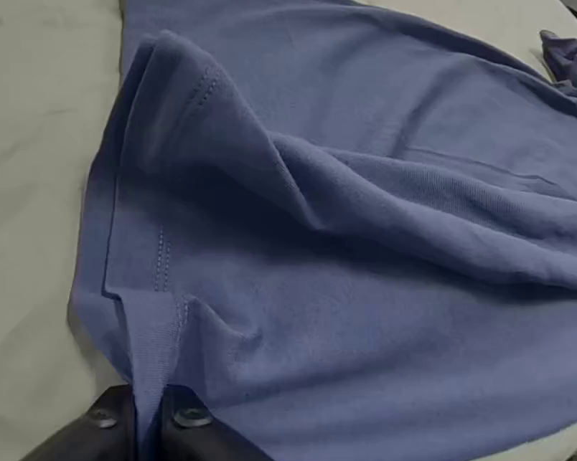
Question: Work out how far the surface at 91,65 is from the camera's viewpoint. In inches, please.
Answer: Its depth is about 6.2 in.

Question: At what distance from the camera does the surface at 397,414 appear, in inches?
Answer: About 6.9 in from the camera.

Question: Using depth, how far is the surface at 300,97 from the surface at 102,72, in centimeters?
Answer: Just about 10.8 cm.

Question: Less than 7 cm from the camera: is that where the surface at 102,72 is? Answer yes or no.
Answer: no

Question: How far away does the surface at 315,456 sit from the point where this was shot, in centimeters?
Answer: Roughly 15.3 cm from the viewpoint.

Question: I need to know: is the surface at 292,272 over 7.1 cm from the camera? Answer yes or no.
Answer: yes

